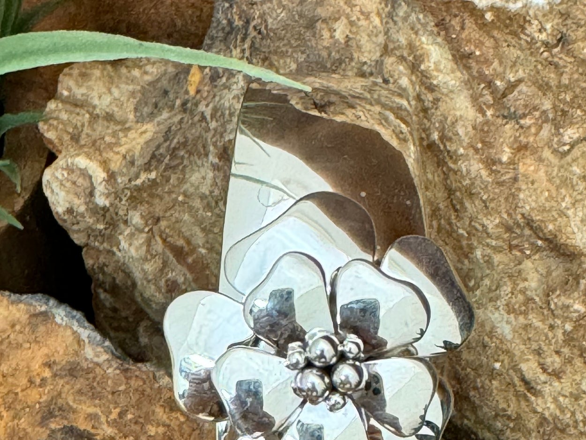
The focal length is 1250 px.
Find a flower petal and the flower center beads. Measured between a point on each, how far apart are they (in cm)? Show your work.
Flower petal: at (306, 236), depth ≈ 16.0 cm
Flower center beads: at (326, 367), depth ≈ 15.4 cm
Offset in the image plane ≈ 1.7 cm
Depth offset = 16.0 - 15.4 = 0.6 cm
Distance = sqrt(offset in the image plane^2 + depth offset^2) = sqrt(1.7^2 + 0.6^2) = 1.8 cm
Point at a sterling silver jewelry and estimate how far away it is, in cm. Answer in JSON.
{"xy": [318, 354], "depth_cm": 15.3}
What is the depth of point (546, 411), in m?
0.177
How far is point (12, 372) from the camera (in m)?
0.180
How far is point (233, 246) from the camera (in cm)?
16.4
